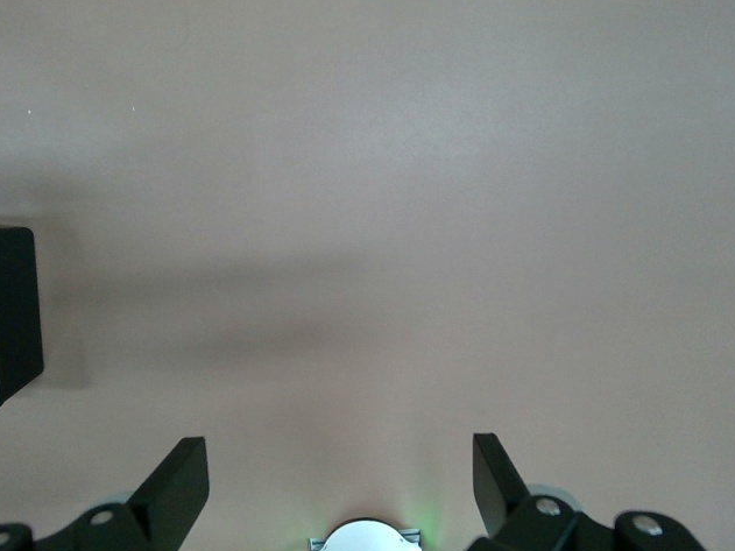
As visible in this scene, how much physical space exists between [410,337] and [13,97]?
0.633m

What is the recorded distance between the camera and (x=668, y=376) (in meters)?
0.684

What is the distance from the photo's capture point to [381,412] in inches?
27.38

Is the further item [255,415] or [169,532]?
[255,415]

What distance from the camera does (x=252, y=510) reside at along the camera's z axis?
729 millimetres

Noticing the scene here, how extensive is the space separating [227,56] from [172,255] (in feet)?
0.924

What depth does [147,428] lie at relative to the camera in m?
0.700

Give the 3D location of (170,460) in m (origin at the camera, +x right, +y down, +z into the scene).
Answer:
(-0.058, 0.055, 0.133)

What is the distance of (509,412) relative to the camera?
0.696 m

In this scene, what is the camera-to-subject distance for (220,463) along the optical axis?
2.334ft

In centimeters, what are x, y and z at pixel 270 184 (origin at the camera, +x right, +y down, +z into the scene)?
(-13.4, -12.6, 62.6)

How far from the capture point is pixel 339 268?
650 mm

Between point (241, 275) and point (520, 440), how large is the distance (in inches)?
19.68

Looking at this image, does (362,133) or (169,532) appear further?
(362,133)

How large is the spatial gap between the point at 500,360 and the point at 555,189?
0.262 m

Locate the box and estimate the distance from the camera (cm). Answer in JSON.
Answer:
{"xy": [16, 308], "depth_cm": 61.3}

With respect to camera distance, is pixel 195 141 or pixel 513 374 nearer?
pixel 195 141

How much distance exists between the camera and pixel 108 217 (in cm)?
63.4
